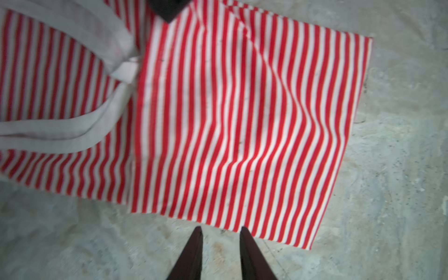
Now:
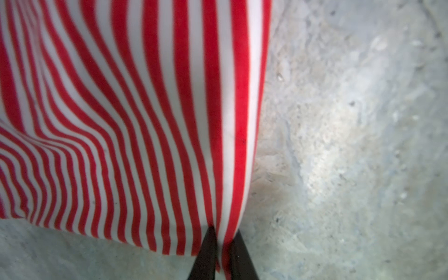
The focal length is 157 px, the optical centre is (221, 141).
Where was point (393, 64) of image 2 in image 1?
[383, 203]
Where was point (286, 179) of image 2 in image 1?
[342, 237]
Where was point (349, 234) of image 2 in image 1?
[359, 264]
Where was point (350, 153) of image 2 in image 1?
[366, 230]
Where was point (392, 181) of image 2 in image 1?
[377, 243]
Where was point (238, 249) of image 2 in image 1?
on the gripper
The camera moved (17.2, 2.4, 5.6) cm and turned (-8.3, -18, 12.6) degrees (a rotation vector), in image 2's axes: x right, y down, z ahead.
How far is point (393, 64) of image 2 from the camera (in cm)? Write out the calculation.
Same point in image 1: (383, 203)
Lens distortion: small
Without the rotation = (383, 203) rotated by (8.3, 18, -12.6) degrees = (544, 143)
Parallax in x = 544 - 393 = 151 px
Pixels from centre = 544 - 221 = 323 px
Depth = (focal length * move right - pixels from centre * move ahead) / parallax = (157 * 17.2 - 323 * 5.6) / 151 = (2700.4 - 1808.8) / 151 = 891.6 / 151 = 5.9 cm
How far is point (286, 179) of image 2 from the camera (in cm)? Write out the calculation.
Same point in image 1: (342, 237)
Lens distortion: small, but non-square pixels can throw off triangulation
Estimated depth: about 7.9 cm
